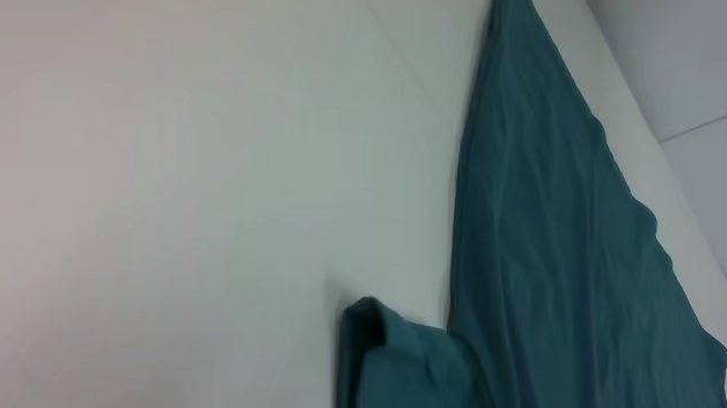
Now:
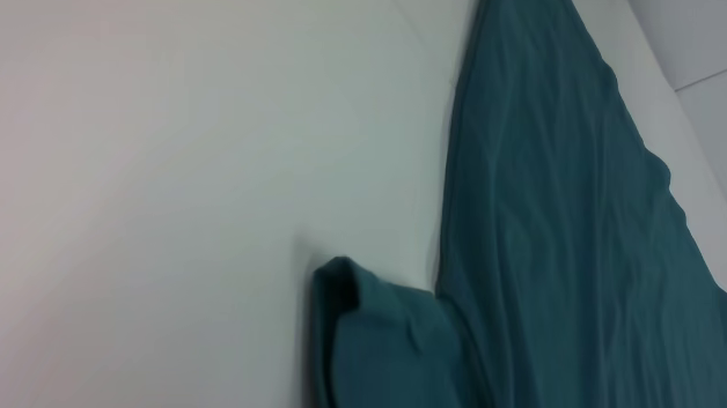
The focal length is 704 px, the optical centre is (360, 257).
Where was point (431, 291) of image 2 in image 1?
[444, 330]
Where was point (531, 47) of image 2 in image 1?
[527, 104]
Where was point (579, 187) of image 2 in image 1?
[573, 234]
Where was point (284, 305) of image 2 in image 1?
[318, 341]
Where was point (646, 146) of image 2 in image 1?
[633, 194]
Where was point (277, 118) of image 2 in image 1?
[309, 171]
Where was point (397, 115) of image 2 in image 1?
[411, 167]
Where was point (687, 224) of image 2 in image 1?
[673, 270]
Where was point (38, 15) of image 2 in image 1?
[117, 83]
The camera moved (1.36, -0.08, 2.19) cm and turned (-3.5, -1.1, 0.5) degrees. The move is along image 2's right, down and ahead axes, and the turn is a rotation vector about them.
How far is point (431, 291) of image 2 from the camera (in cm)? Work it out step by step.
In image 1: (444, 330)
Lens distortion: small
Without the rotation = (444, 330) rotated by (3.5, 1.1, -0.5) degrees = (458, 286)
Shift in x = 458 − 431 = 27 px
Pixels from centre = 458 − 360 = 98 px
Depth = (focal length × move right − pixels from centre × move ahead) / shift = (704 × 1.36 − 98 × 2.19) / 27 = (957.44 − 214.62) / 27 = 742.82 / 27 = 27.5 cm
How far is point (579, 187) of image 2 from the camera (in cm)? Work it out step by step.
In image 1: (573, 234)
Lens distortion: small
Without the rotation = (573, 234) rotated by (3.5, 1.1, -0.5) degrees = (588, 189)
Shift in x = 588 − 579 = 9 px, too small to triangulate
Depth ≈ 47.2 cm
